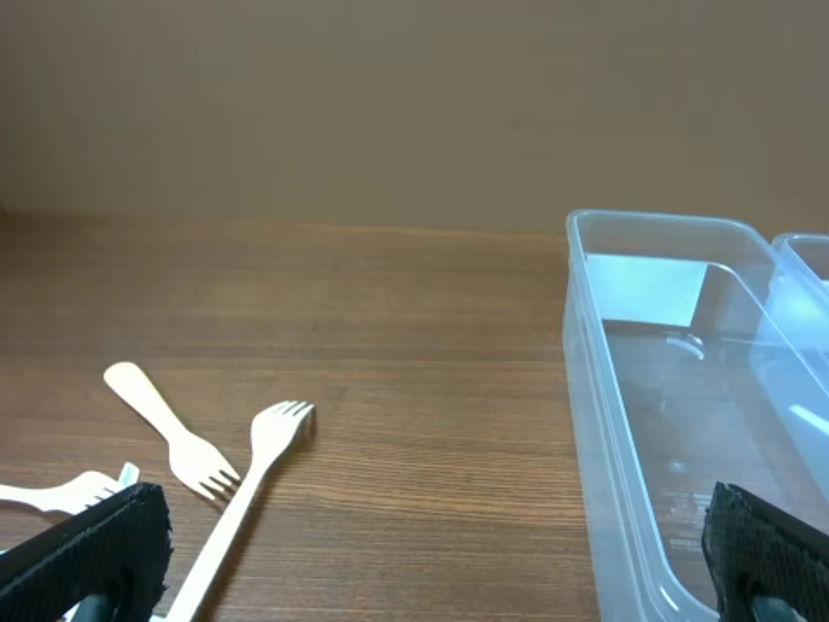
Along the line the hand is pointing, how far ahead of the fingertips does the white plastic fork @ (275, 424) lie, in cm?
19.9 centimeters.

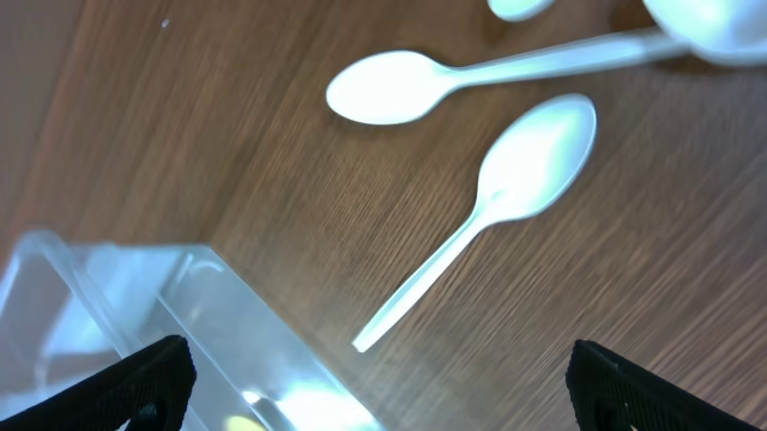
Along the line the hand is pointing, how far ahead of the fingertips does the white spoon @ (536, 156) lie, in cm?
10.1 centimeters.

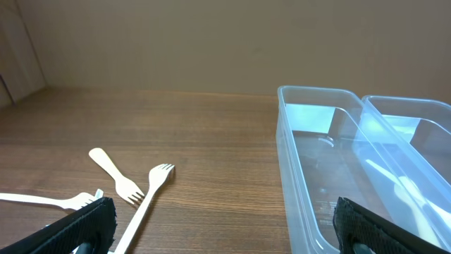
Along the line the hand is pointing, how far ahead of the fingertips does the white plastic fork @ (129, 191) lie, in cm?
17.0 centimeters.

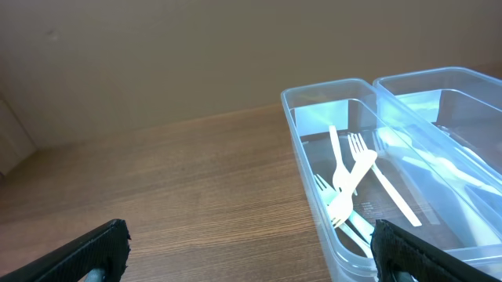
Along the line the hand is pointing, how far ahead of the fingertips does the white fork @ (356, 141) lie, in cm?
30.3 centimeters.

